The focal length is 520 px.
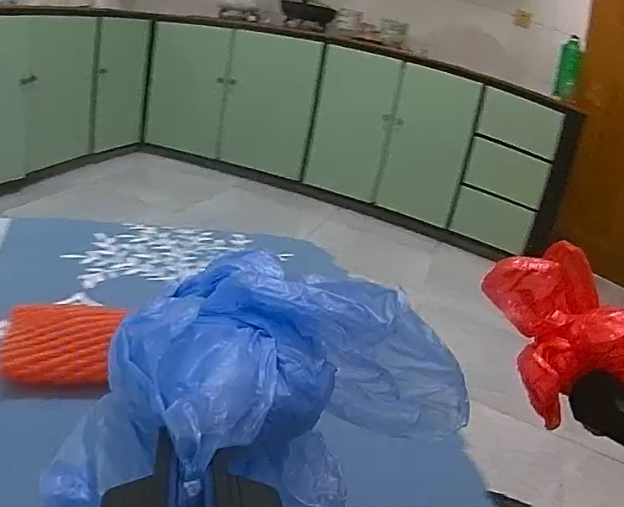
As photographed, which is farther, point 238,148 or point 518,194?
point 238,148

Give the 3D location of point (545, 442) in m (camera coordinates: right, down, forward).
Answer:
(0.624, 0.451, 1.161)

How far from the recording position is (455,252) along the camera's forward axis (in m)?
2.256

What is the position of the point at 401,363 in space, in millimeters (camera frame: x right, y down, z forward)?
(28, 33, 154)

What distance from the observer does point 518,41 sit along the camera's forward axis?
2.394 m

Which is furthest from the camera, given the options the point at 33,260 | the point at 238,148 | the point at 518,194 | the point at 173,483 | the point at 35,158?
the point at 238,148

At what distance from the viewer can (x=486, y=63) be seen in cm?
248.3

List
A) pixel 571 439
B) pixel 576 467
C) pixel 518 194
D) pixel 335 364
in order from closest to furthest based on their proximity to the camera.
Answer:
pixel 335 364
pixel 576 467
pixel 571 439
pixel 518 194

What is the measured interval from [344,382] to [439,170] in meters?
2.213

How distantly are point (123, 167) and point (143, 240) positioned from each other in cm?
207.7

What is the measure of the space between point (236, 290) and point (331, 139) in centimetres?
228.2

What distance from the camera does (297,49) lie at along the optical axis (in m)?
2.266

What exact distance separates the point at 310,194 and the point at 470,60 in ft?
3.757

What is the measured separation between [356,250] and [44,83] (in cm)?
143.8

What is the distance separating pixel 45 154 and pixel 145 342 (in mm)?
2205

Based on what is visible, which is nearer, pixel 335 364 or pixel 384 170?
pixel 335 364

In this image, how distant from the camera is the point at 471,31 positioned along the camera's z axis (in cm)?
245.5

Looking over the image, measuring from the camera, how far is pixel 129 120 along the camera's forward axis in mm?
2513

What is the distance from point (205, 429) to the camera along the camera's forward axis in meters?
0.110

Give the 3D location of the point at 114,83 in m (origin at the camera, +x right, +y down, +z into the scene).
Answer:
(-0.923, -0.856, 2.291)

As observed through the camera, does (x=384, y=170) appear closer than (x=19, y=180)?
No

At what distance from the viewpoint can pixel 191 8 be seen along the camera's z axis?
2.839 meters

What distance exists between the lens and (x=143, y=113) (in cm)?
260.2
